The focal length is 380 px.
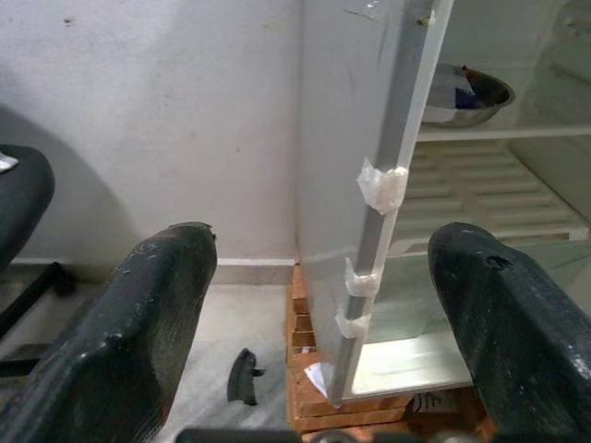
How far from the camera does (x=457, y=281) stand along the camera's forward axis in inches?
3.37

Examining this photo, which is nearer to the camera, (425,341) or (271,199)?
(425,341)

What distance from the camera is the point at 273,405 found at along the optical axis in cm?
80.8

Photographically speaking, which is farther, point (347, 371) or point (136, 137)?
point (136, 137)

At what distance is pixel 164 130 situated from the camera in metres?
0.761

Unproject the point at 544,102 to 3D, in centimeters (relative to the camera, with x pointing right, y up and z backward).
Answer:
(41.1, 20.2, -62.6)

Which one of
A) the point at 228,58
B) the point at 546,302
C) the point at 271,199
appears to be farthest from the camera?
the point at 271,199

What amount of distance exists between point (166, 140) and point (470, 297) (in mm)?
784

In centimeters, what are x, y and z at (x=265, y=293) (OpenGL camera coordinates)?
(-9.0, -19.2, -101.5)

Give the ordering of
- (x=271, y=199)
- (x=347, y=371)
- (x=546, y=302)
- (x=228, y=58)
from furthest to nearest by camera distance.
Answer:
(x=271, y=199) > (x=228, y=58) > (x=347, y=371) > (x=546, y=302)

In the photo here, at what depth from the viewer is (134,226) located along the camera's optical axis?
0.902m

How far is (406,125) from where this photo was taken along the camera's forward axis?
28.5cm

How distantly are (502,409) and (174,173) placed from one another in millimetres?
828

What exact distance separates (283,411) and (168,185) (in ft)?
1.811

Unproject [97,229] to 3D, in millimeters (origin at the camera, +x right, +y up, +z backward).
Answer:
(-484, -15, -900)

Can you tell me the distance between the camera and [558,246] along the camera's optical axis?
1.756 feet

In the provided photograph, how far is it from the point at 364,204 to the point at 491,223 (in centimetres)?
28.2

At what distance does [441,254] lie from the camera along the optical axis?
0.307ft

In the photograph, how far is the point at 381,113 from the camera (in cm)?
27.8

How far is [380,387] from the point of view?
0.606 meters

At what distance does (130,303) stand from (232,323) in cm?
93.3

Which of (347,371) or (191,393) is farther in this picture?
(191,393)

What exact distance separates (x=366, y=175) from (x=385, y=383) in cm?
42.4
